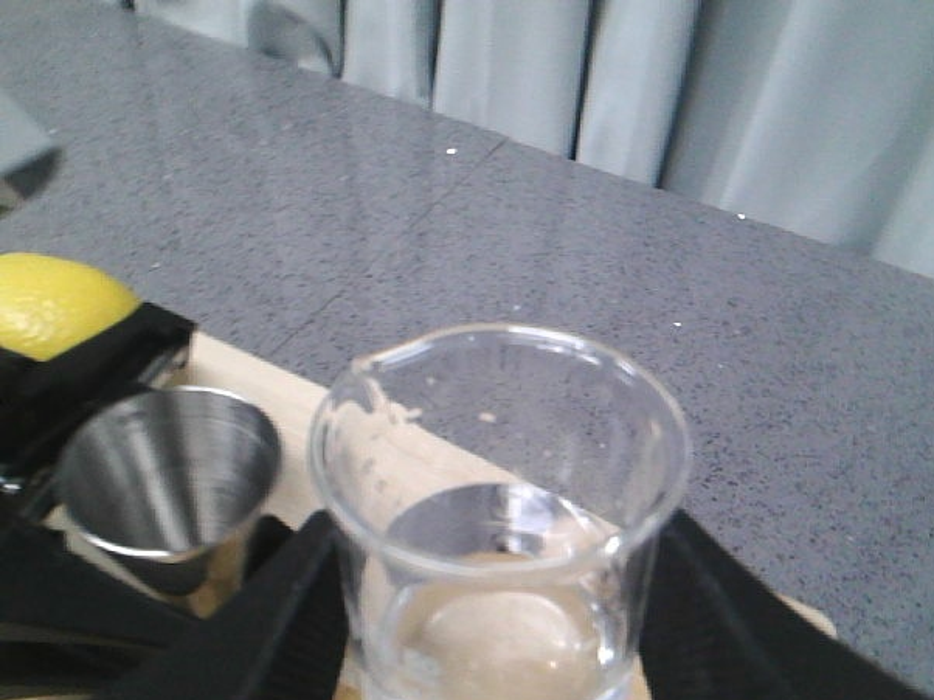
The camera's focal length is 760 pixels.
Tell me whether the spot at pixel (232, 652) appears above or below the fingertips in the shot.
The spot at pixel (232, 652) appears below the fingertips in the shot.
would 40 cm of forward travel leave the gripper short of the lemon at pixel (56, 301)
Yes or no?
no
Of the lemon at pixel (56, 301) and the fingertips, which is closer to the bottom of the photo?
The fingertips are nearer the bottom of the photo than the lemon at pixel (56, 301).
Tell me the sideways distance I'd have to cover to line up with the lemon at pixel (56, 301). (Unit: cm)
Something like 15.6 cm to the left.
